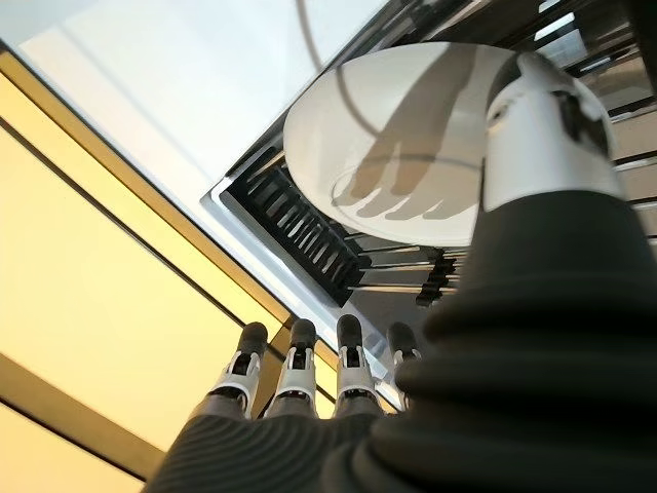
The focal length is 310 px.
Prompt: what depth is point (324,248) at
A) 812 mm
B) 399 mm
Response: B)

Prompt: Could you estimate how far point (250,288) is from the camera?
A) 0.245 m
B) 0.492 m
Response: B)

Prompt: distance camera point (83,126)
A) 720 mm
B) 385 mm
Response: B)

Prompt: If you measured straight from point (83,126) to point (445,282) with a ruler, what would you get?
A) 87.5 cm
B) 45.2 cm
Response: B)

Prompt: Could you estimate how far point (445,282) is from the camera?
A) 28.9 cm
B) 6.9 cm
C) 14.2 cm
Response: A)

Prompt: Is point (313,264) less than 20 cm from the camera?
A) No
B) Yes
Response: A)

